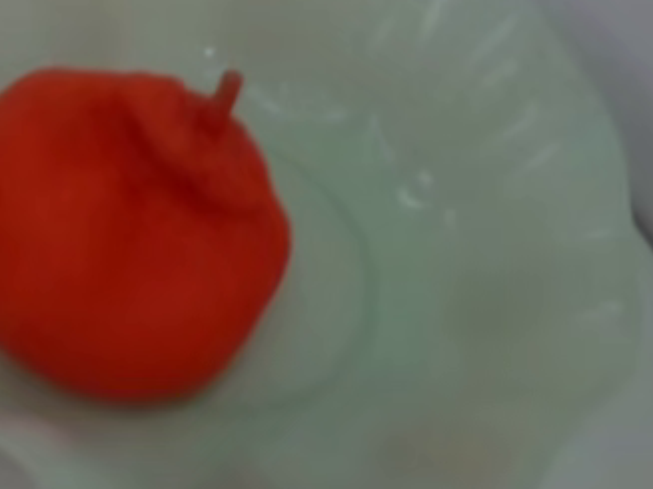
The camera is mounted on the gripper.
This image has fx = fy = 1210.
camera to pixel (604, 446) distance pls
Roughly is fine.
36 centimeters
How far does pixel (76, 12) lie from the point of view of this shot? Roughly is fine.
34 centimeters
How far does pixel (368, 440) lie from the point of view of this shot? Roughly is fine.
33 centimeters
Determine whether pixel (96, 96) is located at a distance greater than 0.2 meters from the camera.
yep
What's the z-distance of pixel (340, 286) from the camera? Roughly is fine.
36 centimeters
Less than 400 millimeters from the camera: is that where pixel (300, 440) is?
yep
